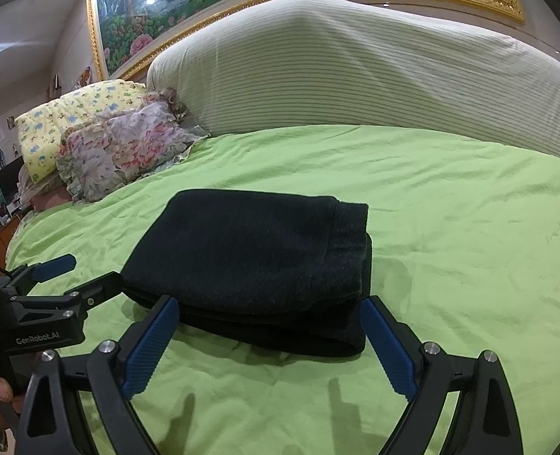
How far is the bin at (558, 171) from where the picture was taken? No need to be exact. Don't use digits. bin not visible
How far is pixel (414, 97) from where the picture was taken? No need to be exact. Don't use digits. thirty-eight centimetres
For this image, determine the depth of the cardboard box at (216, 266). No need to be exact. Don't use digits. cardboard box not found
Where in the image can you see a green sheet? (465, 216)
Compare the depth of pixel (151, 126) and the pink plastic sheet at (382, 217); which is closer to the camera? pink plastic sheet not found
